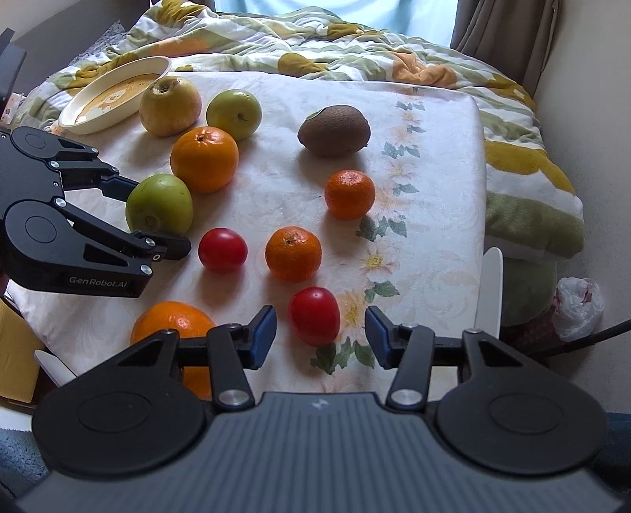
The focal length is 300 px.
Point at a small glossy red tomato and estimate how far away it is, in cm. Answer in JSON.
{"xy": [314, 315], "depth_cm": 15.6}
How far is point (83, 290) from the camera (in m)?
0.101
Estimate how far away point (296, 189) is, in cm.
23.4
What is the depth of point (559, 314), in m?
0.455
